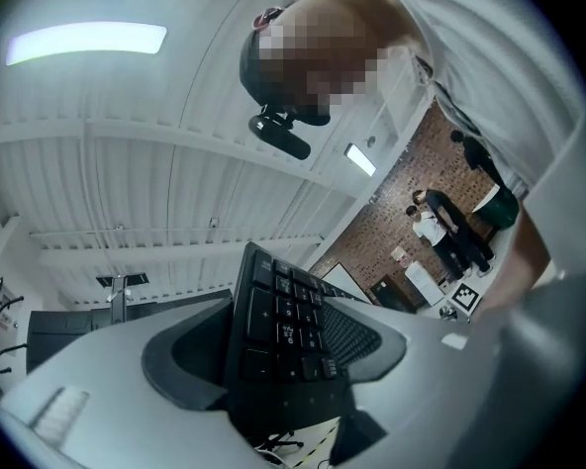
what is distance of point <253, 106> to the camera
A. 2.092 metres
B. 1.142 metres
B
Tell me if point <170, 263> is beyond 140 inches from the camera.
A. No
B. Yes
A
